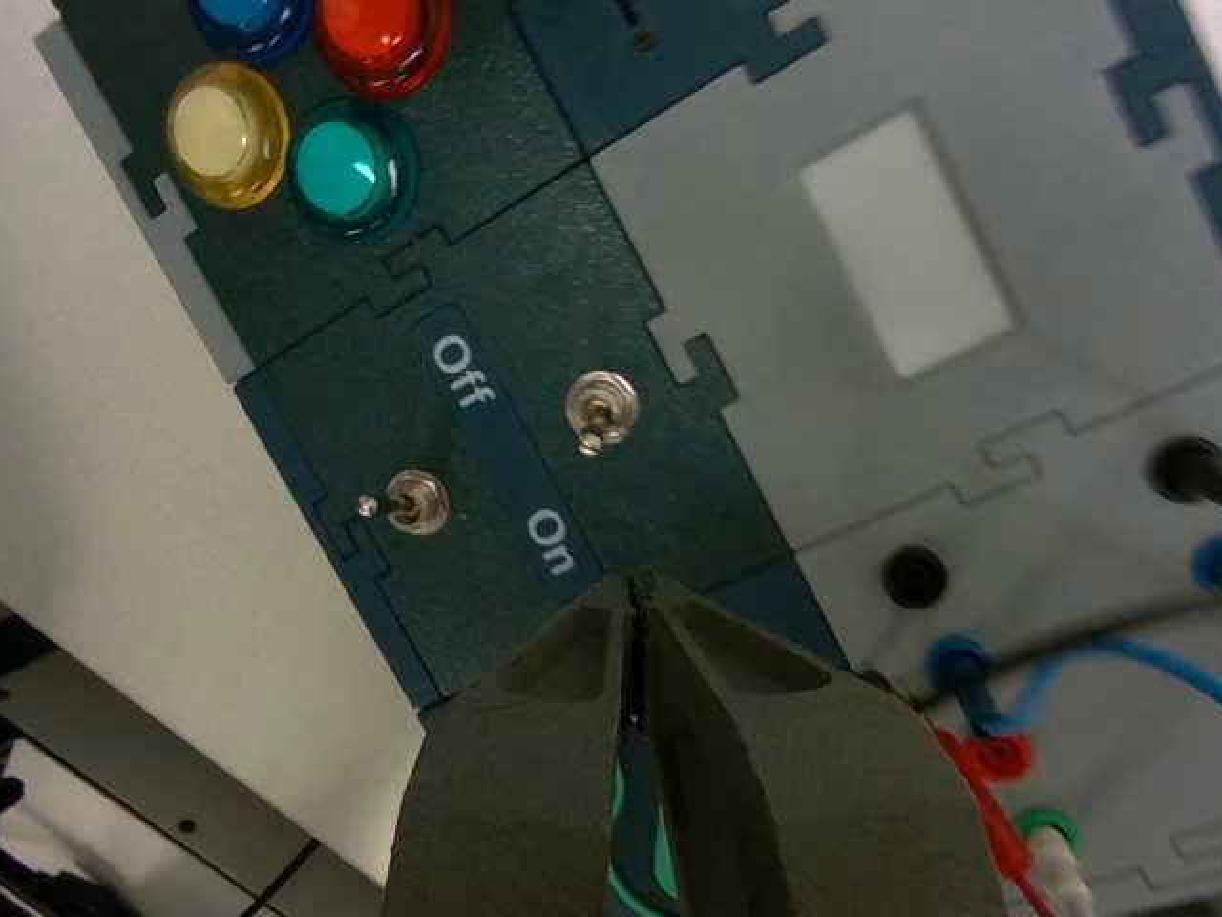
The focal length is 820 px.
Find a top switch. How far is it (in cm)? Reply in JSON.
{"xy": [600, 405], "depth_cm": 18.8}
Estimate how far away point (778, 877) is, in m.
0.070
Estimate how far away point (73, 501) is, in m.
0.338
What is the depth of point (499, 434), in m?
0.196
